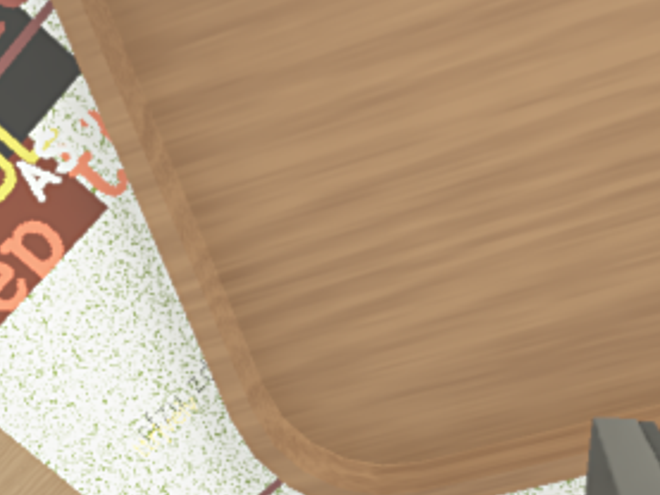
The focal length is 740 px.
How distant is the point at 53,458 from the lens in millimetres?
244

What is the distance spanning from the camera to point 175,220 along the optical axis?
193 millimetres

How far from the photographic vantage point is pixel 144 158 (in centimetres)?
18.6

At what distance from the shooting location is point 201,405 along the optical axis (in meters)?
0.230

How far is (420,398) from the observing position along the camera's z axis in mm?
216

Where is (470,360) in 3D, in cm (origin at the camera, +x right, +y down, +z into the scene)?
(4.0, 3.1, 20.9)

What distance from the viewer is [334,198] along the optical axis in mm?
197

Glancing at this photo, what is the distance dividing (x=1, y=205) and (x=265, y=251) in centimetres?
7.6

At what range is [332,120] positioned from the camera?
0.190m

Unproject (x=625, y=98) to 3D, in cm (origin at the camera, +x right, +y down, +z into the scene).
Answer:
(7.4, -3.7, 17.8)

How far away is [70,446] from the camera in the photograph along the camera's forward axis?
0.241 metres

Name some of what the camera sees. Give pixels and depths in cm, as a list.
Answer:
- tray [542,74]: 17.8 cm
